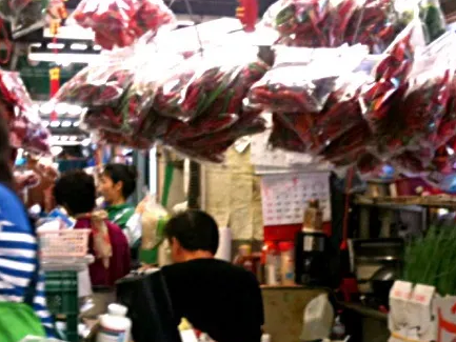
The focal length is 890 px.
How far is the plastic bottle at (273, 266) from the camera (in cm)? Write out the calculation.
Edge pixels: (271, 242), (273, 286)
Actual size ≈ 33.6 cm
Size in pixels = √((273 - 271)² + (286 - 242)²) = 44 px
Distance = focal length · actual size / size in pixels = 890 · 33.6 / 44 = 679.6 cm
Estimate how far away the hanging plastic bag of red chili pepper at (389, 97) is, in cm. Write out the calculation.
Edge pixels: (417, 19), (381, 160)
Actual size ≈ 40.7 cm
Size in pixels = √((417 - 381)² + (160 - 19)²) = 146 px
Distance = focal length · actual size / size in pixels = 890 · 40.7 / 146 = 248.1 cm
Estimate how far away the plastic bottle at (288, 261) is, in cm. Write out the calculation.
Edge pixels: (287, 242), (288, 285)
Actual size ≈ 33.2 cm
Size in pixels = √((288 - 287)² + (285 - 242)²) = 43 px
Distance = focal length · actual size / size in pixels = 890 · 33.2 / 43 = 687.2 cm
